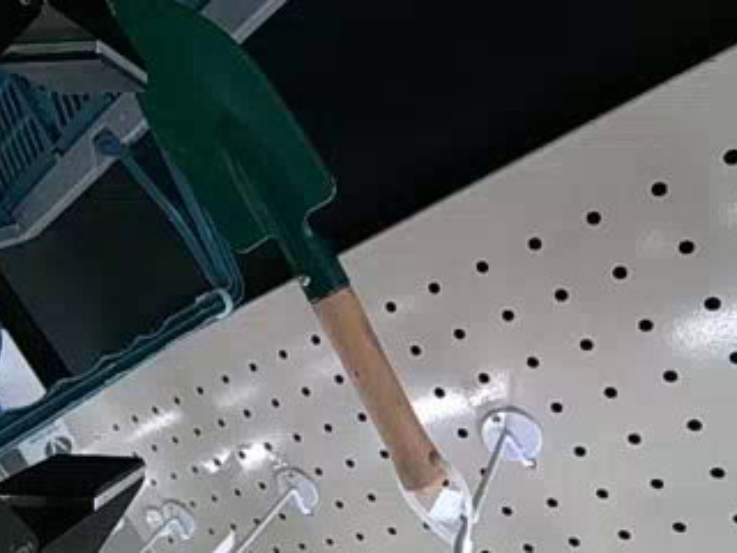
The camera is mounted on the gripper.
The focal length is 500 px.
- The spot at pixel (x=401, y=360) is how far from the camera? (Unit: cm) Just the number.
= 29.0
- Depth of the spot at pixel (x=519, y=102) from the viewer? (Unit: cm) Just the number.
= 22.6
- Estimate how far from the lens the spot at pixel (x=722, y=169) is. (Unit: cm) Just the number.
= 19.9
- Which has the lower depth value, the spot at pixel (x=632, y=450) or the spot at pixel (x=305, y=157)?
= spot at pixel (x=305, y=157)
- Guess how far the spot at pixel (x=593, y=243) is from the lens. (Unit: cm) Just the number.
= 22.8
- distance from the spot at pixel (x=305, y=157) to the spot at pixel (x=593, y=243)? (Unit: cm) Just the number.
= 14.0
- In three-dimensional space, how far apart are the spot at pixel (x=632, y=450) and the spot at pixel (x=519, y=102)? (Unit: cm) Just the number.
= 18.7
